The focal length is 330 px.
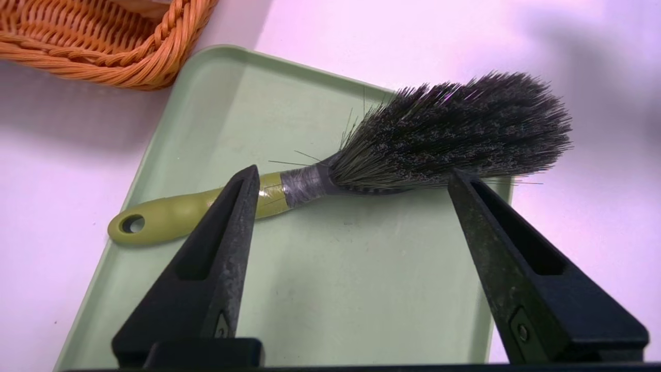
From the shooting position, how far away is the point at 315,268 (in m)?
0.239

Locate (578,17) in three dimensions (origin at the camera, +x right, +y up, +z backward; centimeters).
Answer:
(23.1, 15.8, -30.7)

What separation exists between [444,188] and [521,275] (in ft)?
0.610

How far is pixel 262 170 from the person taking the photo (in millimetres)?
252

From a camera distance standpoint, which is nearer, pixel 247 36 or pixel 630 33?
pixel 247 36

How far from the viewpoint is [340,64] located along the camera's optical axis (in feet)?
0.916

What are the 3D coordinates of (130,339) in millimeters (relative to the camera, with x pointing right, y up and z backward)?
(-37, -28, -62)

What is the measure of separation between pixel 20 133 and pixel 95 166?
6.3 cm

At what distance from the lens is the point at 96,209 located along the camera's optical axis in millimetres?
241

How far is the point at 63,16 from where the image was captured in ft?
0.829

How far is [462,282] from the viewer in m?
0.245

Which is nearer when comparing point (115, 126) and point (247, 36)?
point (115, 126)

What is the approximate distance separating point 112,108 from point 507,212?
0.281 m

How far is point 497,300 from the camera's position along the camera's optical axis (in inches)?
3.58

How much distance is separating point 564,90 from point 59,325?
43.3cm

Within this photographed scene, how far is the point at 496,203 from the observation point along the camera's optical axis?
0.105m

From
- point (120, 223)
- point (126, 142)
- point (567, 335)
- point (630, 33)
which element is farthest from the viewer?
point (630, 33)

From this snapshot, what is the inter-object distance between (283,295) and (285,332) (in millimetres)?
24

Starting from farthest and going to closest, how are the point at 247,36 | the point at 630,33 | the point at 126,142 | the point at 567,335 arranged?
the point at 630,33 > the point at 247,36 > the point at 126,142 > the point at 567,335

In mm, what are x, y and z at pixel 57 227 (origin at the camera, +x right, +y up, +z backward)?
(-196, -28, -237)

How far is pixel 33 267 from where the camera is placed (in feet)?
0.755

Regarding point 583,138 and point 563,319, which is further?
point 583,138
